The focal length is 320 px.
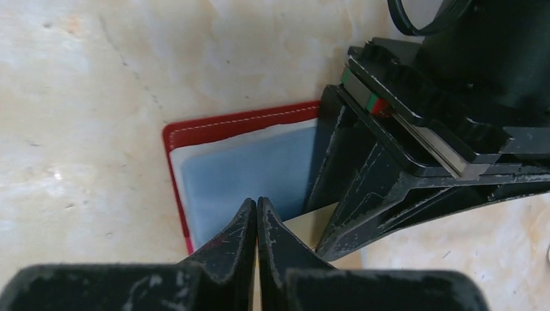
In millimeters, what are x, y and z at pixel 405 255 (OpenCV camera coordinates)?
(92, 70, 225)

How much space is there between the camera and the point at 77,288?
3.1cm

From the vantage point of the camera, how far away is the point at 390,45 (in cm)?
13.9

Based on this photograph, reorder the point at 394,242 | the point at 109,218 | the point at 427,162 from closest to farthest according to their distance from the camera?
the point at 427,162 < the point at 109,218 < the point at 394,242

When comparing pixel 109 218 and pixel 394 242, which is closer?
pixel 109 218

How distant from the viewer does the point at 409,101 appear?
4.31 inches

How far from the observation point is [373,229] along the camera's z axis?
14.7cm

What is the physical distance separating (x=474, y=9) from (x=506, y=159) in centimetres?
5.2

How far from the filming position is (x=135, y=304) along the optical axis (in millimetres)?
30

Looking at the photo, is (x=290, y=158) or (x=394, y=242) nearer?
(x=290, y=158)

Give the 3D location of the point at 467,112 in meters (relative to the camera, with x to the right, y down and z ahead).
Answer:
(0.059, -0.013, 0.099)

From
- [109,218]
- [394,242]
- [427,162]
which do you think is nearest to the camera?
[427,162]

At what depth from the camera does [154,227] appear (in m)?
0.157

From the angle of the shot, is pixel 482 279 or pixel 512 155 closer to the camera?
pixel 512 155

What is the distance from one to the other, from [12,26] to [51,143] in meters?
0.046

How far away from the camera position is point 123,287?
0.101ft

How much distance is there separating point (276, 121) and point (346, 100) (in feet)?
0.119

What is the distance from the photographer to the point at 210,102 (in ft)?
0.486

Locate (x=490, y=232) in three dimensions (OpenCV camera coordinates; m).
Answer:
(0.169, 0.060, 0.250)

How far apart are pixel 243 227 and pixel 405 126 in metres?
0.068

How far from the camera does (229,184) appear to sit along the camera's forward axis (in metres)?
0.153

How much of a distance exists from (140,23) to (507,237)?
0.302 meters

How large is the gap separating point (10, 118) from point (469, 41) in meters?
0.175
